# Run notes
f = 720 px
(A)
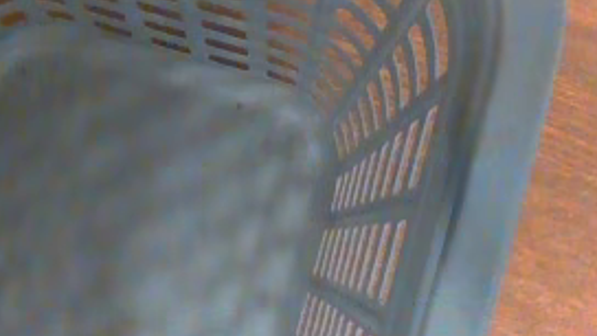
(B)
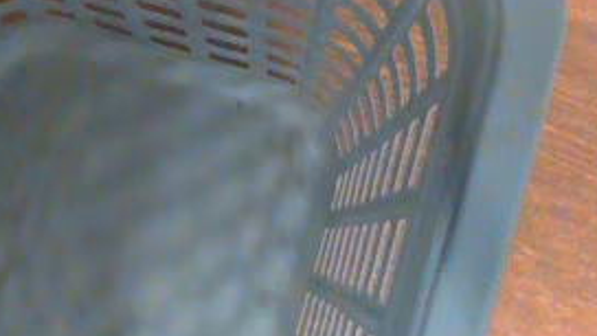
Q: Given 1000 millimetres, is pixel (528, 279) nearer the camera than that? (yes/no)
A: Yes.
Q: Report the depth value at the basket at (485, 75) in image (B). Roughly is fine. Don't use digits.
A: One hundred seventy-six millimetres.
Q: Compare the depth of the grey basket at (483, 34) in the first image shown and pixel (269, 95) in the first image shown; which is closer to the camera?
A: The grey basket at (483, 34) in the first image shown.
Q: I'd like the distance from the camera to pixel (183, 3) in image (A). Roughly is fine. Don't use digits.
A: Three hundred forty-nine millimetres.
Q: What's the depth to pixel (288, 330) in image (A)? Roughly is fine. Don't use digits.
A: Four hundred eighteen millimetres.
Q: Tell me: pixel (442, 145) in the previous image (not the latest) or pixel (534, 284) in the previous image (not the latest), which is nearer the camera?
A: Pixel (442, 145) in the previous image (not the latest).
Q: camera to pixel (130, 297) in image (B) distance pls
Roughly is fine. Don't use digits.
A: Four hundred twenty-two millimetres.
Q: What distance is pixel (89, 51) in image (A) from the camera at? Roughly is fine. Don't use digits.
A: Four hundred forty millimetres.
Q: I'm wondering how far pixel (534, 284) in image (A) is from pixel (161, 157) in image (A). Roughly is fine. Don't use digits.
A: Two hundred forty-seven millimetres.
